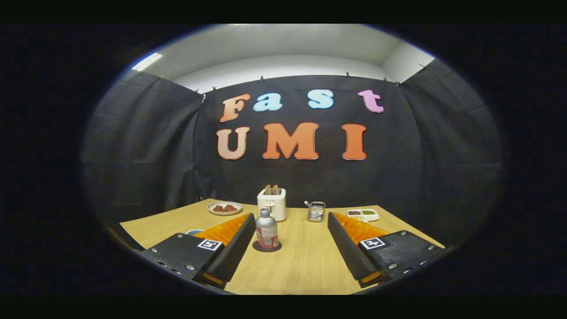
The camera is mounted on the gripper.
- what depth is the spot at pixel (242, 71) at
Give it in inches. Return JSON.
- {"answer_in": 46.7}
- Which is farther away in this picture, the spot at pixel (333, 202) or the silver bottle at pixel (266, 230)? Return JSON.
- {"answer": "spot at pixel (333, 202)"}
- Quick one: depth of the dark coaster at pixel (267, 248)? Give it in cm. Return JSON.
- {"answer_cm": 41.4}
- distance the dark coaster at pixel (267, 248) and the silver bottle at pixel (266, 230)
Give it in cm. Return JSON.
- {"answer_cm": 10.2}
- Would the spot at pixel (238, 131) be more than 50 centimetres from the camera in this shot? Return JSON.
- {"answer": true}
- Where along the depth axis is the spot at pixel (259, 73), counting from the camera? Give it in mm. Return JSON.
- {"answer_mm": 1148}
